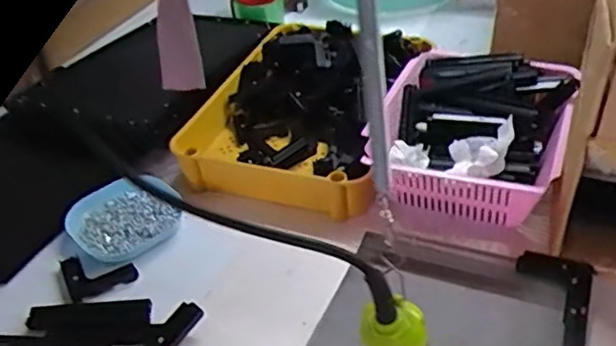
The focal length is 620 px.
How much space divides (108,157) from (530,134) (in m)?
0.600

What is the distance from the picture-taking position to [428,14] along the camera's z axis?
3.986 ft

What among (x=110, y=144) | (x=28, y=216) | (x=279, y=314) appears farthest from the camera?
(x=28, y=216)

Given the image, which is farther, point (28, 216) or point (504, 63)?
point (28, 216)

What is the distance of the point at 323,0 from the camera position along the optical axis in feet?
4.360

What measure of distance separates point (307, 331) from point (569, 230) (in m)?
0.308

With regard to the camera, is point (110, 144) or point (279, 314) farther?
point (110, 144)

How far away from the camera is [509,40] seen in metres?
0.944

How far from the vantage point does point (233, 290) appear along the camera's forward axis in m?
0.675

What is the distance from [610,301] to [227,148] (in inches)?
20.89

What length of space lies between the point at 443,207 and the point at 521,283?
12.1 centimetres

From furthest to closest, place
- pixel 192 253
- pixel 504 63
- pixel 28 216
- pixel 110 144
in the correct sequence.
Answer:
pixel 28 216 → pixel 110 144 → pixel 504 63 → pixel 192 253

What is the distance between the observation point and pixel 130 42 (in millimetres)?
1127

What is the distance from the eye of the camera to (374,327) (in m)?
0.317

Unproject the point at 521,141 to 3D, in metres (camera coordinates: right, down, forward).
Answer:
(0.273, -0.040, 0.793)

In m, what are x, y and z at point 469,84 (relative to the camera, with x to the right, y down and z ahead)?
(0.211, -0.116, 0.812)

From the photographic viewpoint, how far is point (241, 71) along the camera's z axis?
0.942 metres

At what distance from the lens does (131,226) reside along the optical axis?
0.768 m

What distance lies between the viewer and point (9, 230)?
109.8cm

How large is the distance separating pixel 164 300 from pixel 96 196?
19.7 centimetres

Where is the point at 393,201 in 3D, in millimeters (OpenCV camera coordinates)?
(101, 33, 740)

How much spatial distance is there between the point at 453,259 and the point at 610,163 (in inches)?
7.78

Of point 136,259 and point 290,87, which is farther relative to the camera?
point 290,87
